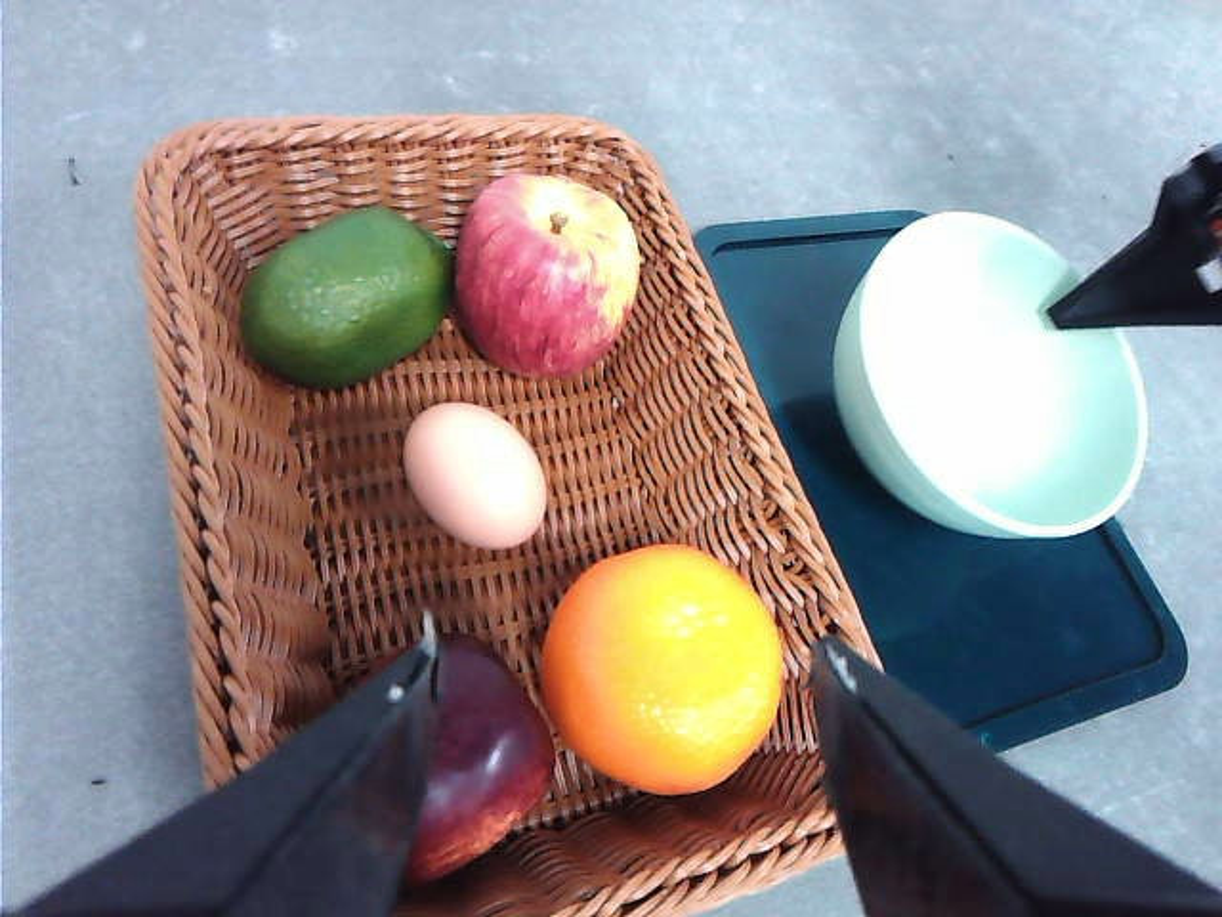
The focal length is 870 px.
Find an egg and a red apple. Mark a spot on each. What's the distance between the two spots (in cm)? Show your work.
Egg: at (472, 469), depth ≈ 29.3 cm
Red apple: at (548, 258), depth ≈ 30.9 cm
Offset in the image plane ≈ 7.9 cm
Depth offset = 30.9 - 29.3 = 1.6 cm
Distance = √(offset in the image plane² + depth offset²) = √(7.9² + 1.6²) = 8.1 cm
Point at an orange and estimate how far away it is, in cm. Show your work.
Position in the image: (663, 644)
Opposite edges: (555, 613), (771, 721)
Apparent size = √((771 - 555)² + (721 - 613)²) = 241 px
True size ≈ 7.5 cm
Distance from the camera = focal length · true size / apparent size = 870 · 7.5 / 241 = 27.1 cm
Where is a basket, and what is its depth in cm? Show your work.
Position in the image: (316, 562)
Opposite edges: (180, 549), (792, 475)
Apparent size = √((792 - 180)² + (549 - 475)²) = 616 px
True size ≈ 19.7 cm
Distance from the camera = focal length · true size / apparent size = 870 · 19.7 / 616 = 27.8 cm
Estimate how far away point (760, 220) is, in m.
0.46
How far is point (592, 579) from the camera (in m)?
0.28
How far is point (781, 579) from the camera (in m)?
0.30
